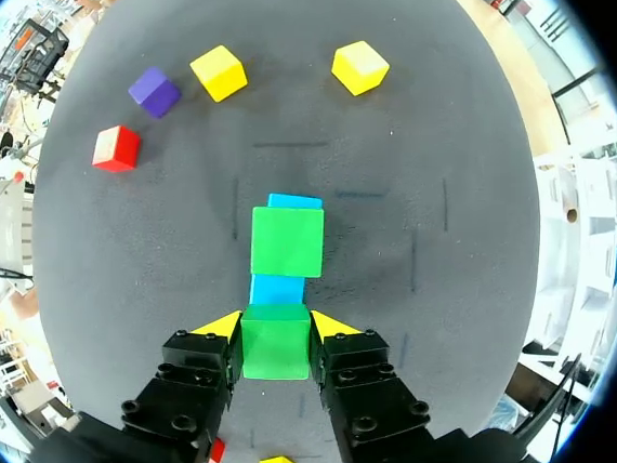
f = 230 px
Prompt: What depth does the camera see the held green cube located at (275, 344) at? Report lengths in centimetres. Number only.
Response: 9.0

Prompt: Is it more than 30 centimetres from the camera to the surface at (304, 404)?
Response: no

Prompt: Find the distance between the surface at (299, 96) and the held green cube located at (275, 344). Report lengths in centimetres. Number only.
Response: 16.8

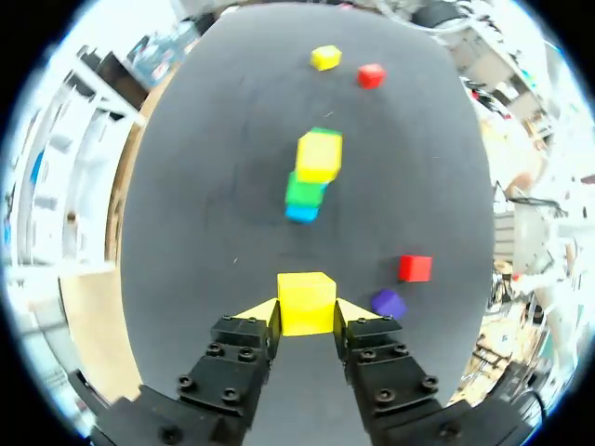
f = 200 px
Prompt: What depth does the camera see the small held yellow cube located at (306, 301) at? Report lengths in centimetres. Number only.
Response: 10.3

Prompt: Is it more than 20 centimetres from the camera to the surface at (419, 100)?
Response: yes

Prompt: Find the distance between the surface at (401, 95) and the small held yellow cube located at (306, 301). Report lengths in centimetres. Number only.
Response: 35.3

